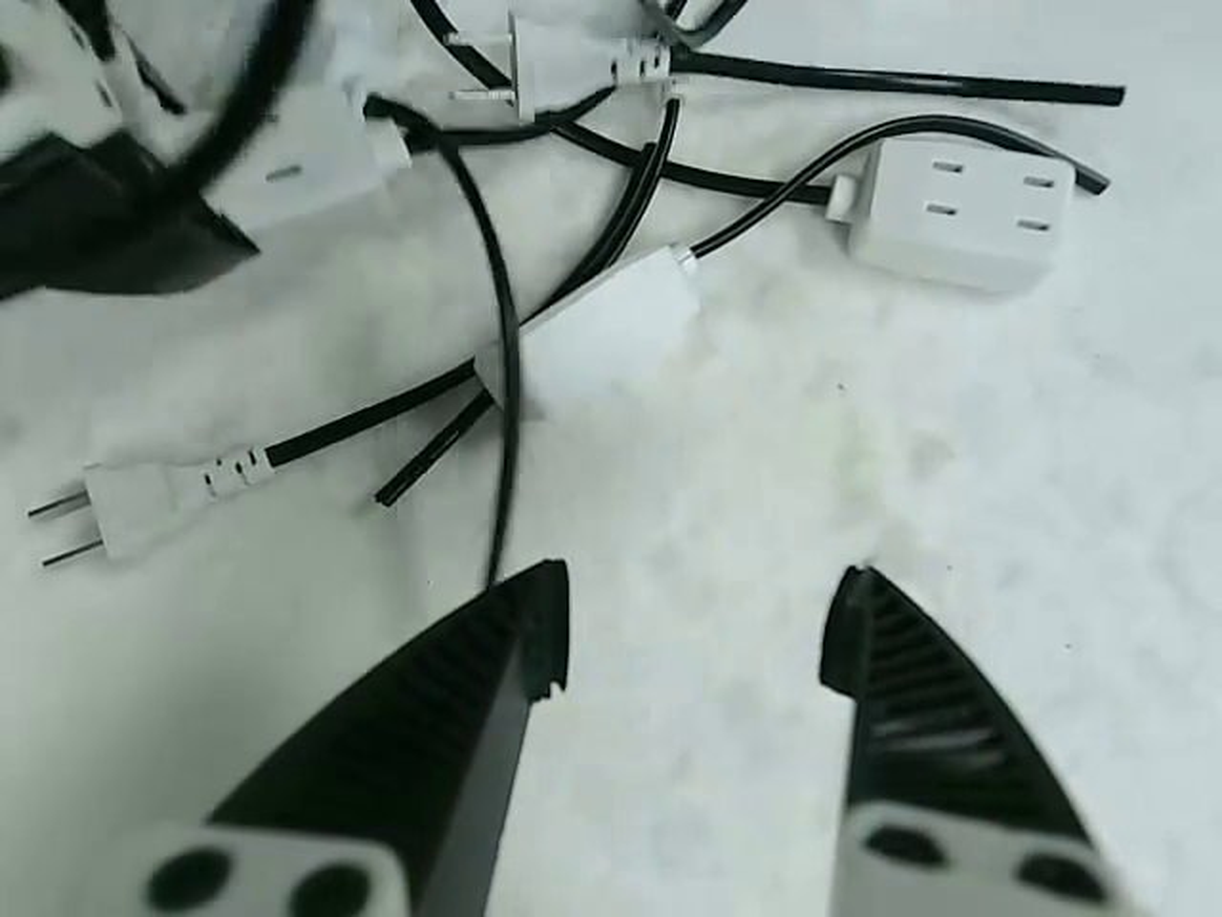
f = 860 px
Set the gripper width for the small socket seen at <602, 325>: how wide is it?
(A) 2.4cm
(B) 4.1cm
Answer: (A) 2.4cm
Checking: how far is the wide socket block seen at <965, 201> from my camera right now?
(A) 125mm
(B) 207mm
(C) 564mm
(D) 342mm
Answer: (B) 207mm
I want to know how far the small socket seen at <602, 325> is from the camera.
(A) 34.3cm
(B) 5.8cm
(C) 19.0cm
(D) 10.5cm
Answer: (C) 19.0cm
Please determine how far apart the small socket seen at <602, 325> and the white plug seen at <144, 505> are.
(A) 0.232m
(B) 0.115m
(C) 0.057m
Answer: (B) 0.115m
